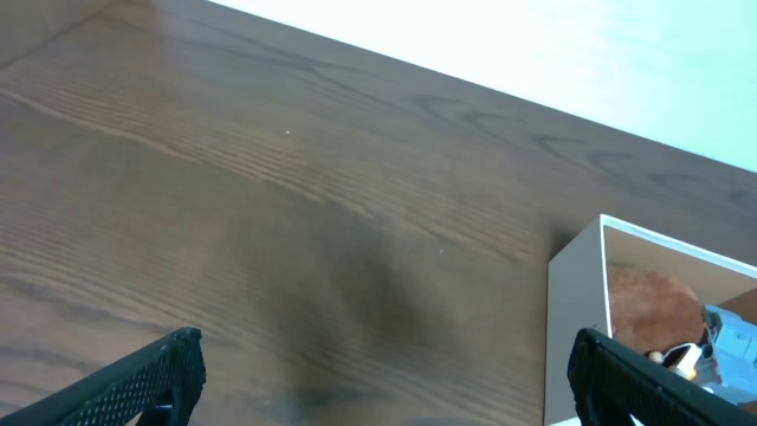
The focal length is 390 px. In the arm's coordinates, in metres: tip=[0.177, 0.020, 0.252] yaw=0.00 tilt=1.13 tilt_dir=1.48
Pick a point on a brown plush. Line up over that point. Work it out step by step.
Brown plush: at (655, 305)
Where the gripper would land: below the picture
Gap right in the picture ≈ 0.294 m
Gap up in the picture ≈ 0.120 m
Picture right, in the arm's axes = (cos(yaw), sin(yaw)) = (cos(0.00), sin(0.00)) = (1.000, 0.000)
Picture up, in the arm's axes = (-sin(yaw), cos(yaw)) = (0.000, 1.000)
Move = gap right × picture right + gap up × picture up = 0.294 × (1.000, 0.000) + 0.120 × (0.000, 1.000) = (0.294, 0.120) m
Goal = tip + move = (0.177, 0.020) + (0.294, 0.120) = (0.471, 0.140) m
Distance to move = √(0.294² + 0.120²) = 0.318 m
Lined up to begin with (within 0.02 m)? 0.318 ≥ 0.02, so no
